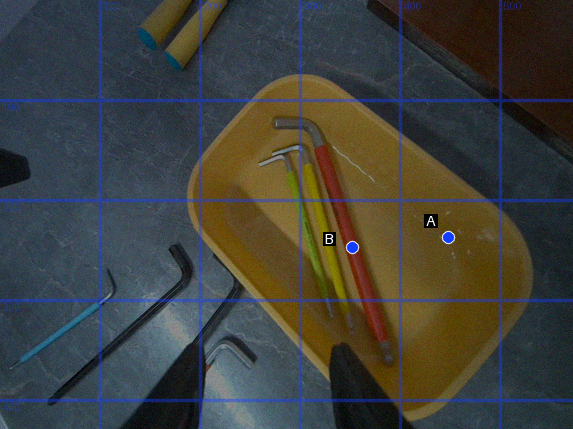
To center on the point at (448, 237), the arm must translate right.
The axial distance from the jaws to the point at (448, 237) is 5.3 in.
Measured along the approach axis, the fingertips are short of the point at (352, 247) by 5.4 in.
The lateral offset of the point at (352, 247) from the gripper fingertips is 3.2 in right.
